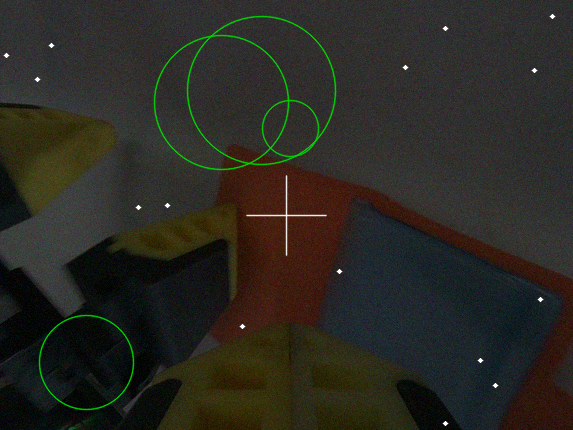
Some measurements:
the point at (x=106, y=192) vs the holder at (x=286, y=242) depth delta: 0.090 meters
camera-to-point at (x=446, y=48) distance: 0.111 meters
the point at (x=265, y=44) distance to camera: 0.151 meters
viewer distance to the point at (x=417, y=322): 0.128 meters
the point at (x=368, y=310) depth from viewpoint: 0.140 meters
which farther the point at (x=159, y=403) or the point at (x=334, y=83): The point at (x=334, y=83)
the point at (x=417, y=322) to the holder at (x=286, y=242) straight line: 0.064 meters
